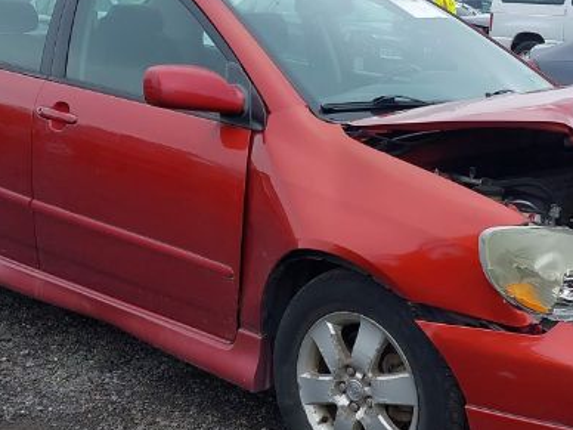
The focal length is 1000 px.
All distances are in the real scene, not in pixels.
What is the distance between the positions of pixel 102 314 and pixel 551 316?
5.70 ft

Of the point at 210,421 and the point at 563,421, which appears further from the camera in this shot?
the point at 210,421

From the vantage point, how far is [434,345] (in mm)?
2489

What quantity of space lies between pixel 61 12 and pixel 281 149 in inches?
51.2

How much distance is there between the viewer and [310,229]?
2747 millimetres

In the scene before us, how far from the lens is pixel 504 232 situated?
242cm

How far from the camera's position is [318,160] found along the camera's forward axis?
2.81m

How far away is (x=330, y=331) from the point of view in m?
2.78

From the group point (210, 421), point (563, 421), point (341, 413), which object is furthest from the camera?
point (210, 421)

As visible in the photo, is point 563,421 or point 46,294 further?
point 46,294

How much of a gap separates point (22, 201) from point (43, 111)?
36 centimetres

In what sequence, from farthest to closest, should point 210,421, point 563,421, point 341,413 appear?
point 210,421 > point 341,413 > point 563,421

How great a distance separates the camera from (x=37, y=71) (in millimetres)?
3743

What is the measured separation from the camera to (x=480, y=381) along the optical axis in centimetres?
242

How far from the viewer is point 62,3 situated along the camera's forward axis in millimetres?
3760

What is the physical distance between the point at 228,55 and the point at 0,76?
115 centimetres

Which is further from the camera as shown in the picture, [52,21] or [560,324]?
[52,21]

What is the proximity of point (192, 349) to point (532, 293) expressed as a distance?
1246mm

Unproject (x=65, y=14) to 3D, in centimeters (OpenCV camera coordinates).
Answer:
(-81, -74, 373)

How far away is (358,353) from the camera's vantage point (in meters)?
2.71

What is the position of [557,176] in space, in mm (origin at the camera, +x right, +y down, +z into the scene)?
(798, -113, 2883)

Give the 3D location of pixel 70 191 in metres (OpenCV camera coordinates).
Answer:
(-0.75, -0.08, 3.52)

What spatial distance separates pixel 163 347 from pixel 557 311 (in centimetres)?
144
